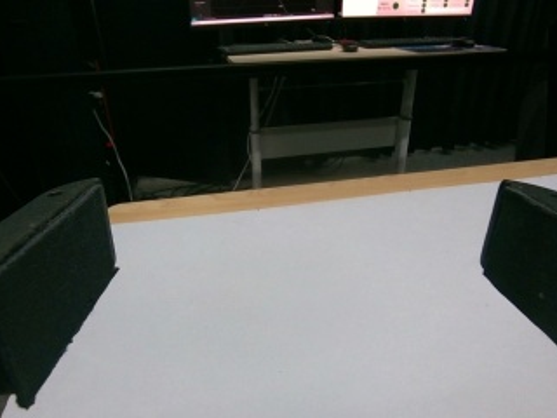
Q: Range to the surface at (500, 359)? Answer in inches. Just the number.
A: 10.4
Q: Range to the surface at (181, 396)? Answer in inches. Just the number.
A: 9.5
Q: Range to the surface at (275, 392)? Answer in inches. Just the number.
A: 9.6
